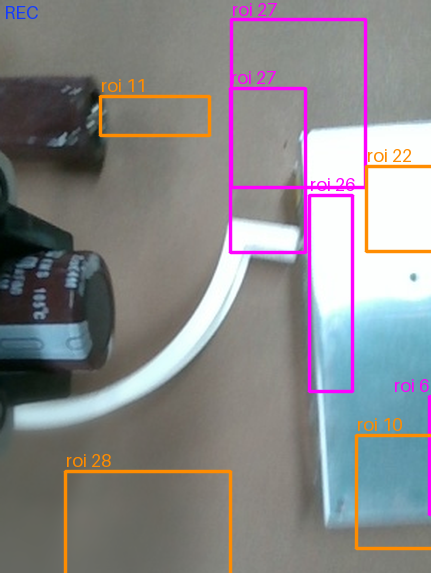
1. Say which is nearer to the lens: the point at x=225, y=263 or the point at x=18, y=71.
The point at x=225, y=263.
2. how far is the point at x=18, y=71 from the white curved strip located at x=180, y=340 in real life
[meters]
0.132 metres.
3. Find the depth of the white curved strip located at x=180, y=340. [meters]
0.205 metres.
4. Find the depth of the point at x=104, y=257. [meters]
0.236 metres.
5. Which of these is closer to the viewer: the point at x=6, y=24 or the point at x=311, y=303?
The point at x=311, y=303.
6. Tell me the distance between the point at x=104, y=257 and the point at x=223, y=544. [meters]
0.125 metres.
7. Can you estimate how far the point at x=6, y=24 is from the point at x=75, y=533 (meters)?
0.209 metres.
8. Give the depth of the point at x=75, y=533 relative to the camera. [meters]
0.226 metres.
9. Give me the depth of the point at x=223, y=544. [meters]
0.221 metres.
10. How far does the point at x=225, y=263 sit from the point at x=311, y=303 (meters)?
0.035 metres.
